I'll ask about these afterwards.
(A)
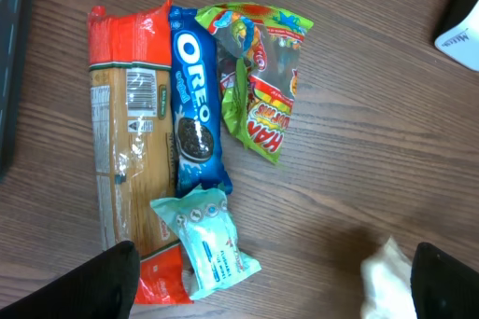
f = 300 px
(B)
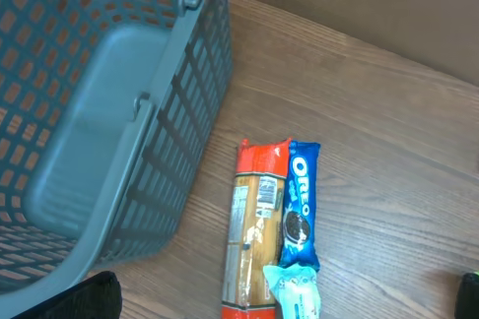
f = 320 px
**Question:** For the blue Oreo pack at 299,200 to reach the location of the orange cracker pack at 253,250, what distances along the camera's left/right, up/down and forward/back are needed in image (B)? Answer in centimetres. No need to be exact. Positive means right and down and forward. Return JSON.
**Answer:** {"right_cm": -6, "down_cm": 7, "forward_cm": -3}

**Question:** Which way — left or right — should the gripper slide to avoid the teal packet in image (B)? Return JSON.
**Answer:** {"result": "left"}

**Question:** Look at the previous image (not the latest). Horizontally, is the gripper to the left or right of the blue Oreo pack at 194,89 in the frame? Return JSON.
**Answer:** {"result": "right"}

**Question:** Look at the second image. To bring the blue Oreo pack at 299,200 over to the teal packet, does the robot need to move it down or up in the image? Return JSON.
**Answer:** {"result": "down"}

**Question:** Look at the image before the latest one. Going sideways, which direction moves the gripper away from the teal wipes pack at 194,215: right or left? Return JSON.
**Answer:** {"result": "right"}

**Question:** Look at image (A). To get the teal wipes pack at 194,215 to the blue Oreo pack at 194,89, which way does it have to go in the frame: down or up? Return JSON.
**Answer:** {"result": "up"}

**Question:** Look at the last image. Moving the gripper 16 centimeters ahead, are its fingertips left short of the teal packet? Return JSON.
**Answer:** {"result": true}

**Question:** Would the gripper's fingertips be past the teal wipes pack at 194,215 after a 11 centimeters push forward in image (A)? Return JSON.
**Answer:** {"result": false}

